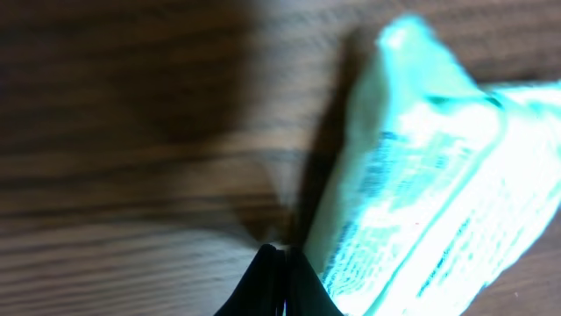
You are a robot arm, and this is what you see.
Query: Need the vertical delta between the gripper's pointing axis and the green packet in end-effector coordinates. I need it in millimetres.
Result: 19 up
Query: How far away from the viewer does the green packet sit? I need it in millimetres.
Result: 90
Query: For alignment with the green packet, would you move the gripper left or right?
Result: right
